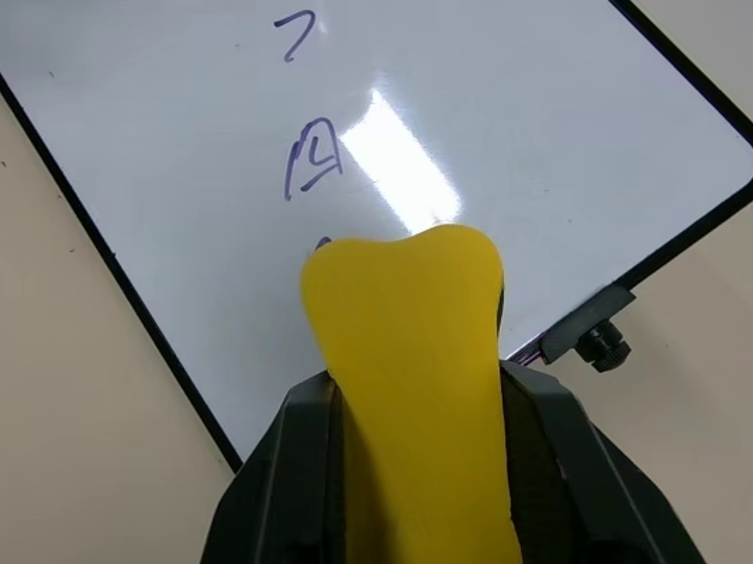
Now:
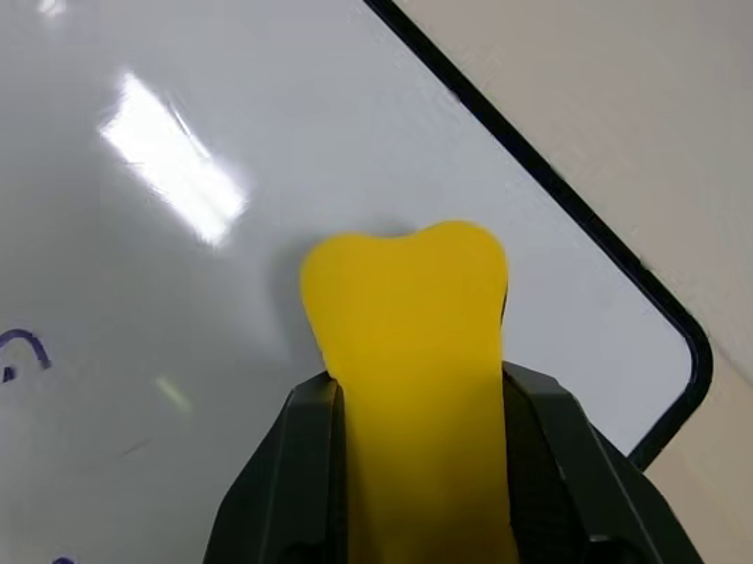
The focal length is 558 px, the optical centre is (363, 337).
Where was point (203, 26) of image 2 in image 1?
out of view
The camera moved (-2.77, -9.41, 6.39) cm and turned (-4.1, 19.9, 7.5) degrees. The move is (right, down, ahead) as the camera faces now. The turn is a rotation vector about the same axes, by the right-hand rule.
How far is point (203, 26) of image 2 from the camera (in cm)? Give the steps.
In image 1: out of view, so can't triangulate
Estimated depth ~ 11.9 cm
